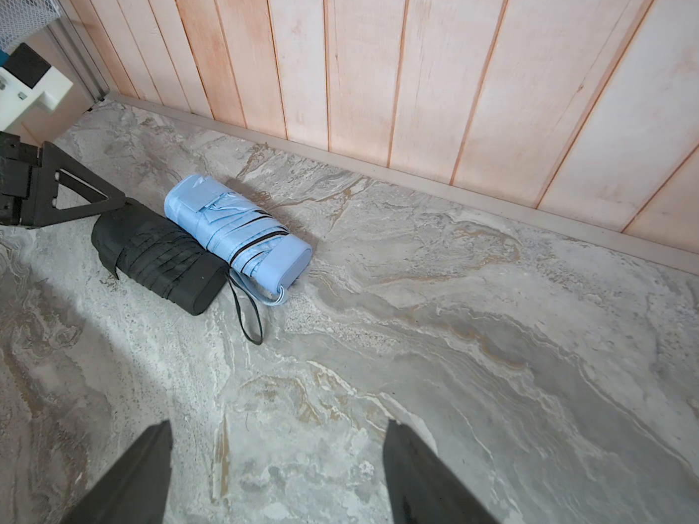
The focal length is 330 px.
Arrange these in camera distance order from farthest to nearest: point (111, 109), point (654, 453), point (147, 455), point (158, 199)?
point (111, 109)
point (158, 199)
point (654, 453)
point (147, 455)

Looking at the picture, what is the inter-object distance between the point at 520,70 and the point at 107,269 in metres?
0.41

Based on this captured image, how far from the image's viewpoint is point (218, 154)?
413 millimetres

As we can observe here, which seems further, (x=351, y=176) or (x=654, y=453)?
(x=351, y=176)

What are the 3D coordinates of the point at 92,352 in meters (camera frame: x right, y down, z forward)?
(-0.241, 0.081, 0.273)

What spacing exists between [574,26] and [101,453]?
0.45 metres

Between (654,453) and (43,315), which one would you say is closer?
(654,453)

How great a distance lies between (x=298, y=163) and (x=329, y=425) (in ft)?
0.88

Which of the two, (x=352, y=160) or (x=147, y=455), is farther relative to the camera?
(x=352, y=160)

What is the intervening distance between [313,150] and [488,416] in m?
0.30

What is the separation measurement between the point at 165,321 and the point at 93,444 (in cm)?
10.5

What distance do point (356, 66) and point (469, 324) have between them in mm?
254

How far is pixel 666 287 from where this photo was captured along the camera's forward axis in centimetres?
29.9

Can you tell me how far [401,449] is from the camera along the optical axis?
8.9cm

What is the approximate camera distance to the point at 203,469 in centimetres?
22.8

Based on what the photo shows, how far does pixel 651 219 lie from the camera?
1.085 ft

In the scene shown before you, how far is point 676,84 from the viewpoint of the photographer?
0.861 ft

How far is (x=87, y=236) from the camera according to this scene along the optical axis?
347 mm

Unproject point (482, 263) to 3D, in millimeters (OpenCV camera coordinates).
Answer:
(108, 1, 313)

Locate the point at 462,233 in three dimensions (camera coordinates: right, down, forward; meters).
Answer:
(0.098, -0.025, 0.330)

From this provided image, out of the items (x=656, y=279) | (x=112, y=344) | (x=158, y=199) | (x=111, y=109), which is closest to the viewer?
(x=112, y=344)

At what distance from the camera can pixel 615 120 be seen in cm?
29.0

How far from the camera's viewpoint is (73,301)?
0.990 ft
